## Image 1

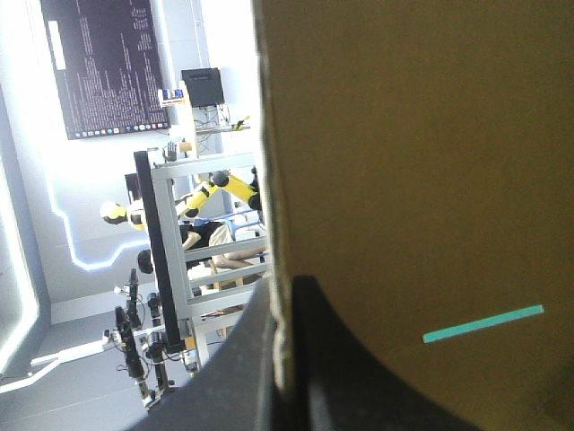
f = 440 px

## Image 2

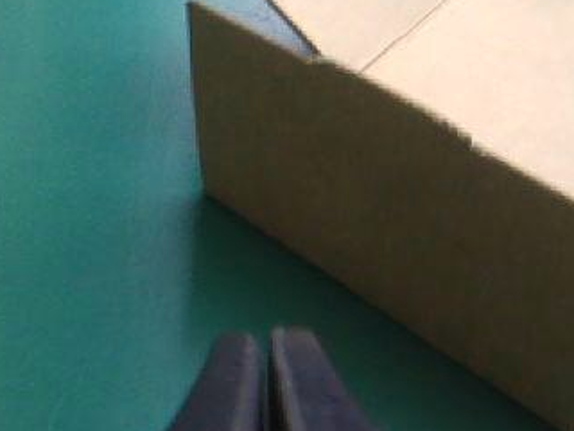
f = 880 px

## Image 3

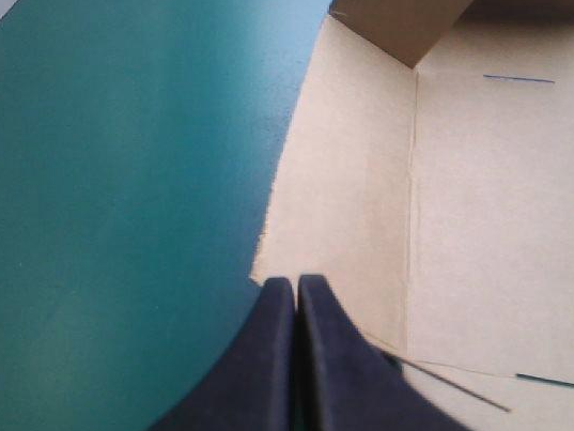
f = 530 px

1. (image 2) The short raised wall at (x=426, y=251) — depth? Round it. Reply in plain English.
The camera's distance to the short raised wall at (x=426, y=251) comes out to 0.3 m.
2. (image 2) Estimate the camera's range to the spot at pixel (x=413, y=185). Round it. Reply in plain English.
The camera depth at the spot at pixel (x=413, y=185) is 0.3 m.
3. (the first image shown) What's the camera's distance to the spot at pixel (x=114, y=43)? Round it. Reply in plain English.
Measured from the camera, the spot at pixel (x=114, y=43) is 4.4 m away.
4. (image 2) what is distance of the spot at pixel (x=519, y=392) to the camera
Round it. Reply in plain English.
The z-distance from the camera to the spot at pixel (x=519, y=392) is 0.3 m.
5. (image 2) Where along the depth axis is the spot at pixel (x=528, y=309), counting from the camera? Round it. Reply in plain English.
The spot at pixel (x=528, y=309) has a depth from the camera of 0.3 m.
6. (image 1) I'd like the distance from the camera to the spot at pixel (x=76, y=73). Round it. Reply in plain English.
Measured from the camera, the spot at pixel (x=76, y=73) is 4.3 m away.
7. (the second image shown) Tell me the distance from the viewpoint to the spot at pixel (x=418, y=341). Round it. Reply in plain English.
The spot at pixel (x=418, y=341) appears at a camera distance of 0.3 m.
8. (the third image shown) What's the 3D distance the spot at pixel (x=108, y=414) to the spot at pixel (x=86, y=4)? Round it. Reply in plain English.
Measured point to point, the spot at pixel (x=108, y=414) and the spot at pixel (x=86, y=4) are 0.5 m apart.
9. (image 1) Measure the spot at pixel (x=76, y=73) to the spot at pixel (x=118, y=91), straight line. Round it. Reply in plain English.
Between the spot at pixel (x=76, y=73) and the spot at pixel (x=118, y=91), the distance is 0.4 m.
